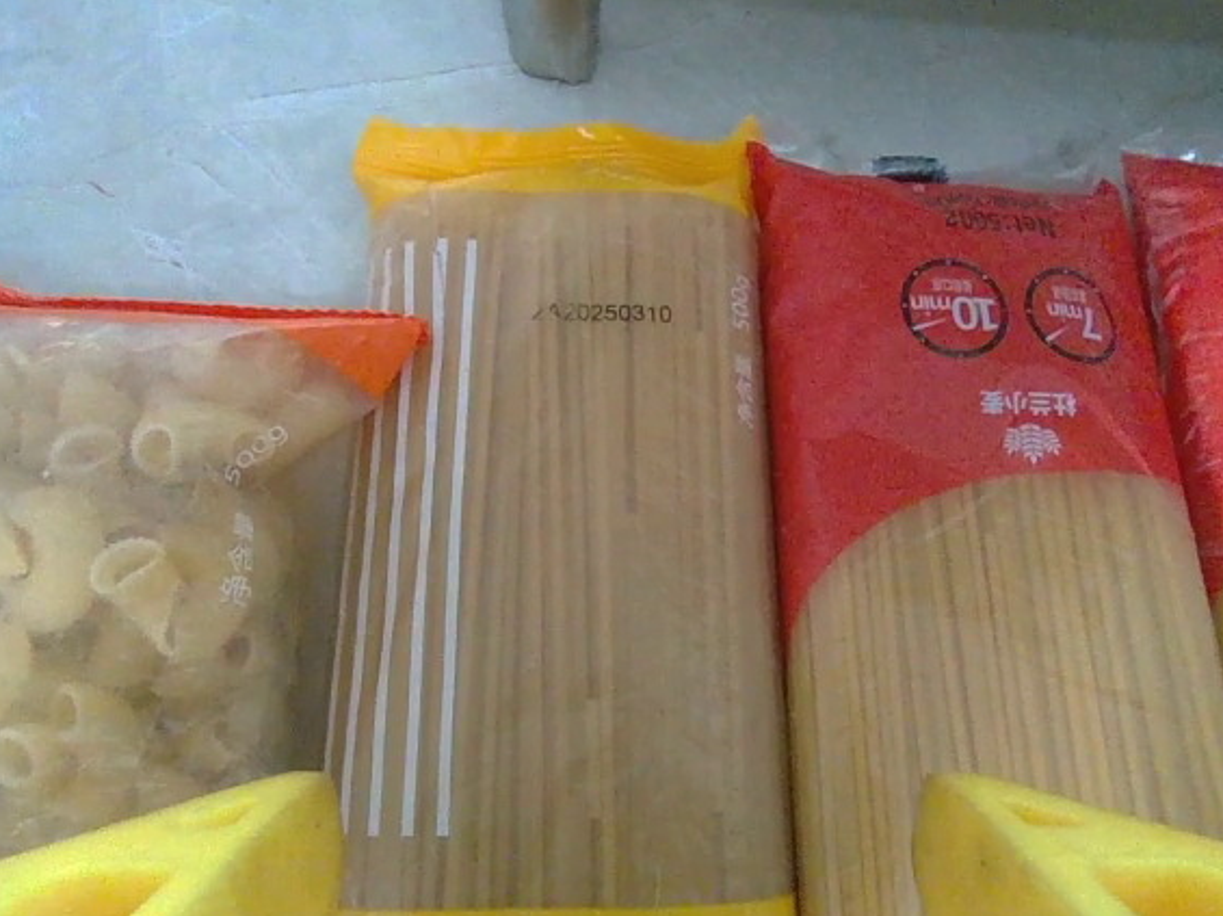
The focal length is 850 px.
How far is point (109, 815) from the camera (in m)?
0.12
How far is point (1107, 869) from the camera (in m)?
0.07
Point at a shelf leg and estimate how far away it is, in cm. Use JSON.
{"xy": [555, 20], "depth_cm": 19.0}
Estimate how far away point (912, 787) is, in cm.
13.9
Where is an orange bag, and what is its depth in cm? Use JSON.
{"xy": [94, 583], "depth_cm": 12.2}
